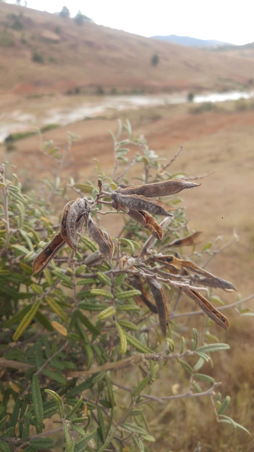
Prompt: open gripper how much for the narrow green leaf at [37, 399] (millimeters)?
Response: 6 millimeters

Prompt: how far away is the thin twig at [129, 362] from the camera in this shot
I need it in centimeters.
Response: 22.8 centimeters

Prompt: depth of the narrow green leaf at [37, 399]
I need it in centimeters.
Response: 21.5 centimeters

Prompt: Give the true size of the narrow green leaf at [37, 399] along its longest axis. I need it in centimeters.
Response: 3.7 centimeters

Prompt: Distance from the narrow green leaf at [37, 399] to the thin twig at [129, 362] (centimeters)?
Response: 6.2 centimeters

